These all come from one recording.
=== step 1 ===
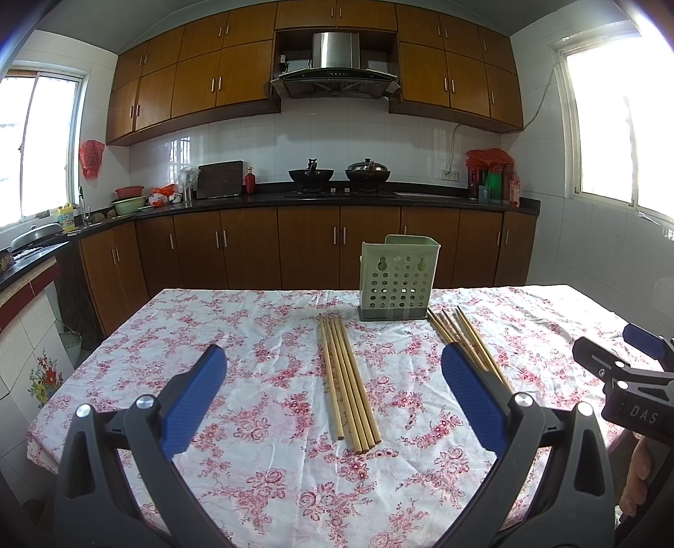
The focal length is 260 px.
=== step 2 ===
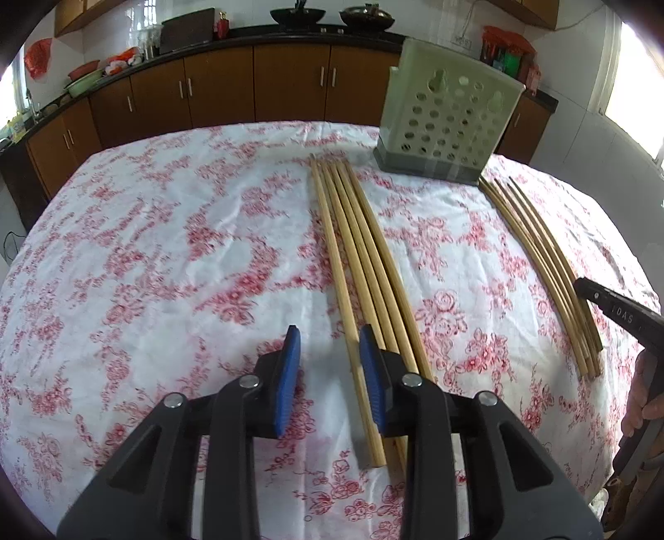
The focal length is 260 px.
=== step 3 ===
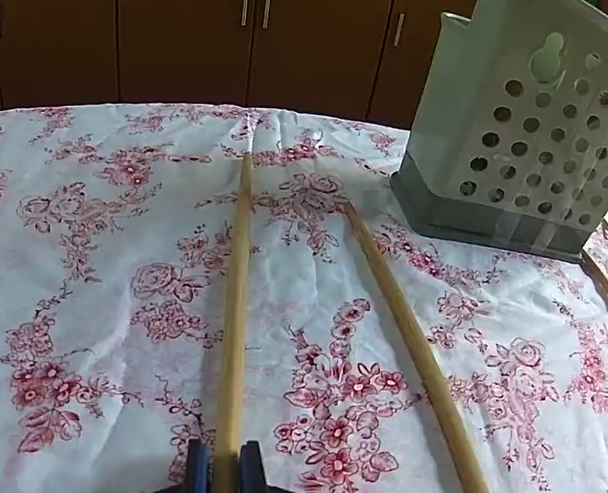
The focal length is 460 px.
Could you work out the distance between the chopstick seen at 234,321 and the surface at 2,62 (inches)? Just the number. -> 55
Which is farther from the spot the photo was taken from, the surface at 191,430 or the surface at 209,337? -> surface at 209,337
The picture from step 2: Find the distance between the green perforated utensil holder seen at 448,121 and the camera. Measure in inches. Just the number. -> 8
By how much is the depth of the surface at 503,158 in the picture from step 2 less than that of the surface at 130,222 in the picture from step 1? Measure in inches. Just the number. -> 43
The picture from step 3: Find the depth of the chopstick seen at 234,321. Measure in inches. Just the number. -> 6
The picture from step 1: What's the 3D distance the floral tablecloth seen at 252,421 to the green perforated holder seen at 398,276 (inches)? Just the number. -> 13
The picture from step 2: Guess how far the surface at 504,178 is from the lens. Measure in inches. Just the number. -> 12
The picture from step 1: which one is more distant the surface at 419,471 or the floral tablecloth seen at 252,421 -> floral tablecloth seen at 252,421
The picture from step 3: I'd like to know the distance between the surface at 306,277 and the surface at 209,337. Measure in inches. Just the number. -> 2
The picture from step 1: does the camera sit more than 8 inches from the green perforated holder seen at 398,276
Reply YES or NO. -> YES
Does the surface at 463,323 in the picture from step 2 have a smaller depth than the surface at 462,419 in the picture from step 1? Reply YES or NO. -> YES
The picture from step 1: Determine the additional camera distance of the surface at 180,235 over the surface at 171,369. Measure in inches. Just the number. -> 49
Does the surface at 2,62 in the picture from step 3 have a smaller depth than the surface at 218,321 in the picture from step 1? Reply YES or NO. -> NO
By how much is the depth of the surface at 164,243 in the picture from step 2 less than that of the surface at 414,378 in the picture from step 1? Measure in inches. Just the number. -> 6
